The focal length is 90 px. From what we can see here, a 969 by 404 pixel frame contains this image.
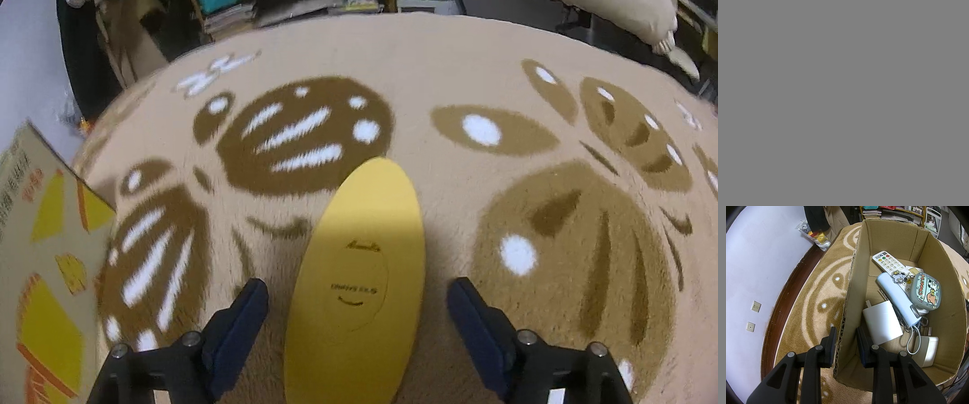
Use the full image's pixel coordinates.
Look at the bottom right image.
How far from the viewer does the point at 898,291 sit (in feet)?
0.460

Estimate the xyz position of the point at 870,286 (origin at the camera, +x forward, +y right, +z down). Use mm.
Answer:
(189, 50, -39)

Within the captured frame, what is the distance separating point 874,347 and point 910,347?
11.4 centimetres

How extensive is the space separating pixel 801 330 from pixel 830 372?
0.120 m

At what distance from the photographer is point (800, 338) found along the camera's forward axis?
0.199m

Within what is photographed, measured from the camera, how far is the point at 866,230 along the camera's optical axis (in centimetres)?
14.0

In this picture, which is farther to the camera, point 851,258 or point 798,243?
point 798,243

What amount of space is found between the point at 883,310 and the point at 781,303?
1.015m

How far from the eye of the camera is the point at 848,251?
0.866 ft

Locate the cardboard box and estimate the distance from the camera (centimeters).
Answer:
(847, 303), 7.7 centimeters

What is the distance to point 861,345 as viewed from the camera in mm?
81

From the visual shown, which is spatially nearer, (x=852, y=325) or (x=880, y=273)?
(x=852, y=325)

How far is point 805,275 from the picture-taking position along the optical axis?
96.6 cm

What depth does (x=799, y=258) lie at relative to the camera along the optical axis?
87.3 cm

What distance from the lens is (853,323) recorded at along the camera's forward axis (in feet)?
0.328

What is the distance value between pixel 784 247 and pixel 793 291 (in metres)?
0.492

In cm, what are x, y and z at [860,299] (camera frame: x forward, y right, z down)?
(13.3, 2.1, -0.8)
